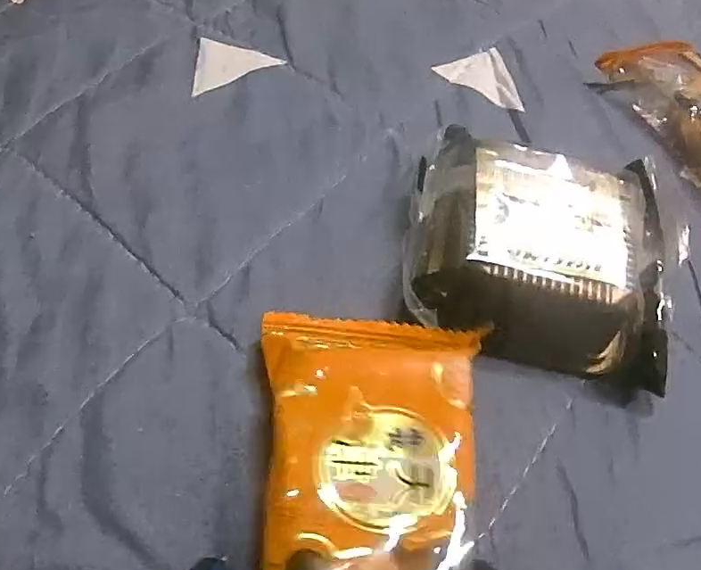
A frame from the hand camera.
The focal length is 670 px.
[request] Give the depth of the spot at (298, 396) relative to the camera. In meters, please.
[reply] ~0.153 m
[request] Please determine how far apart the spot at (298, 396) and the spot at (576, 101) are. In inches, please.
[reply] ~7.3 in
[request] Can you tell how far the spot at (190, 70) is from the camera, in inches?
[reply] ~9.9 in
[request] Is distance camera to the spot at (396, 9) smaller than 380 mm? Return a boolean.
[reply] True
